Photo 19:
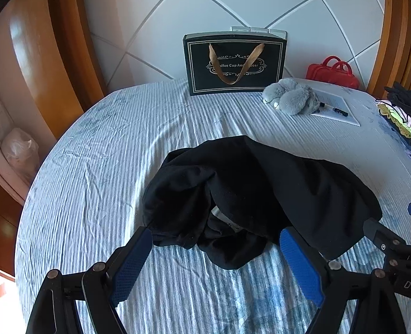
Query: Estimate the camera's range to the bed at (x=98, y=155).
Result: about 38.6 cm
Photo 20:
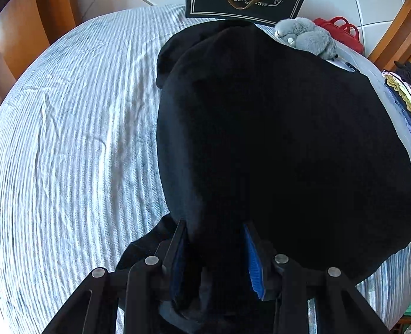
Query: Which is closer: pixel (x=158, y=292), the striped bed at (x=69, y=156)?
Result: pixel (x=158, y=292)
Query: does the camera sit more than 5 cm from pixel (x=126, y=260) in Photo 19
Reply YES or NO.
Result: YES
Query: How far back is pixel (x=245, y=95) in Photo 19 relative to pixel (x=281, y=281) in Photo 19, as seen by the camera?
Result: about 30.3 cm
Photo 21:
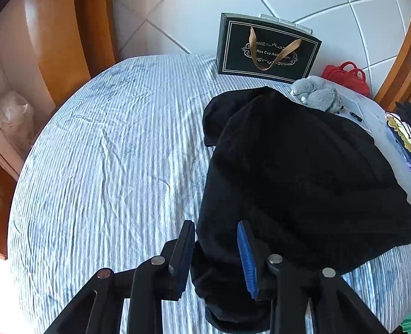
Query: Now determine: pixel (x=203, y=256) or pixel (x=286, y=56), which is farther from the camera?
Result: pixel (x=286, y=56)
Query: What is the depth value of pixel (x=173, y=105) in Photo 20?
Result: about 14.8 cm
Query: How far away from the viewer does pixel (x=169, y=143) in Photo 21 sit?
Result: about 31.8 cm
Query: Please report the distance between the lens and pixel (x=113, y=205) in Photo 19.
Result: about 29.3 cm
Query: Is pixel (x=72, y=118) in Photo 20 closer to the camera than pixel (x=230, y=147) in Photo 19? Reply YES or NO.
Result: YES
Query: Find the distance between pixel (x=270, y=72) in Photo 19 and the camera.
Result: about 45.6 cm
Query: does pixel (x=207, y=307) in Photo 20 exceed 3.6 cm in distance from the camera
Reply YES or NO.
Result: YES
